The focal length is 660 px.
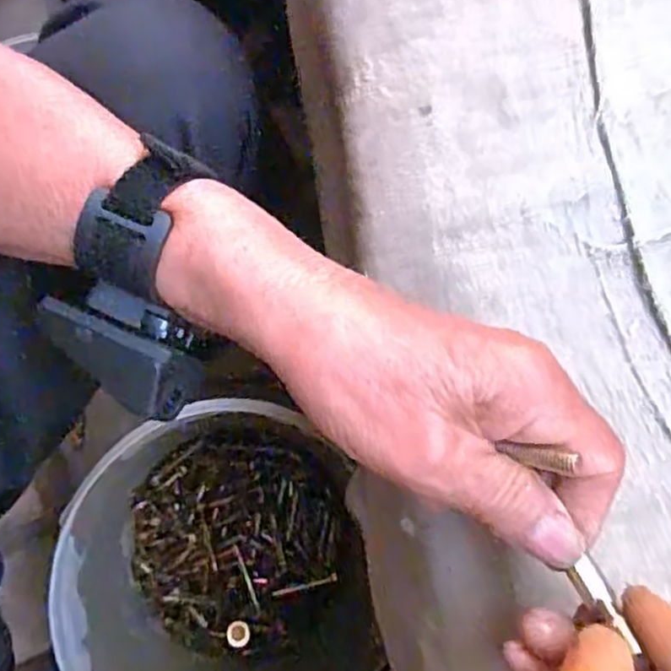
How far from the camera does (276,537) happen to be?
0.692 meters

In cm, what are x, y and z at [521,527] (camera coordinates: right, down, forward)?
(5.8, 5.9, 21.8)

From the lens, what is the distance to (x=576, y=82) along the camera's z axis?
0.964 ft

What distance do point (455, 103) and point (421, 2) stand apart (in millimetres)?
53

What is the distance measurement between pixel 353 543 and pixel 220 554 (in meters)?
0.135

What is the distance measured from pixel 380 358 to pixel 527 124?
150 mm

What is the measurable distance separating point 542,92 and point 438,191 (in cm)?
6.8

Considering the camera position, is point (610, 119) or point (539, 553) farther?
point (610, 119)

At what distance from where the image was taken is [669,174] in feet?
0.953

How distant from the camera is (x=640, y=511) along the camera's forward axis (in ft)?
0.904

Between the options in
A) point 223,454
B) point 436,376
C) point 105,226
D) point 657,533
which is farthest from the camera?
point 223,454

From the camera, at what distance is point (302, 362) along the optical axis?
0.214m

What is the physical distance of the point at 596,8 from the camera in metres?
0.293

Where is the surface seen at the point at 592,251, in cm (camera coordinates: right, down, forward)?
(11.0, -3.7, 28.9)

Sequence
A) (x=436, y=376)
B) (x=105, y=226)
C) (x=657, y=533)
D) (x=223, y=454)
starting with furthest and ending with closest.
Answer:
(x=223, y=454)
(x=657, y=533)
(x=105, y=226)
(x=436, y=376)

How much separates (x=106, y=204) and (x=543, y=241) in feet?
0.593

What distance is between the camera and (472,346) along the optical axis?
210 millimetres

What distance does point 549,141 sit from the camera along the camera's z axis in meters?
0.291

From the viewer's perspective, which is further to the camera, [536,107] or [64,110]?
[536,107]

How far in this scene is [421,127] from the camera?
11.38 inches

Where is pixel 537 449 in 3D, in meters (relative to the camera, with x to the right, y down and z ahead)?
(0.063, 0.034, 0.215)

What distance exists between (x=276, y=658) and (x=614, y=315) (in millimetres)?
535
